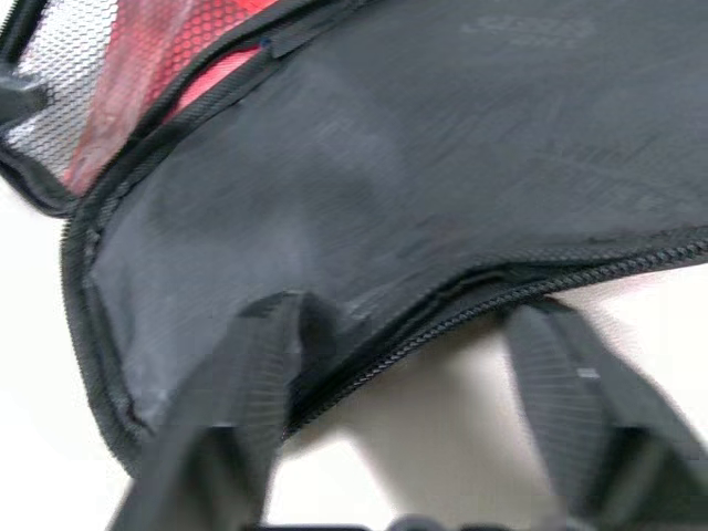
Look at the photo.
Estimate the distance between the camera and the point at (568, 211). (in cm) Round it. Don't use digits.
Nine centimetres.
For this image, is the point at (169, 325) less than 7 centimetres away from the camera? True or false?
False.
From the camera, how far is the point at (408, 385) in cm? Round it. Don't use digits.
Eleven centimetres.
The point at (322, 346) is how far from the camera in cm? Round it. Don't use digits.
Nine centimetres.
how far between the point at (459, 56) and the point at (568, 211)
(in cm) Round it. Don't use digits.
Six centimetres.
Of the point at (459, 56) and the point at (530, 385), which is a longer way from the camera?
The point at (459, 56).
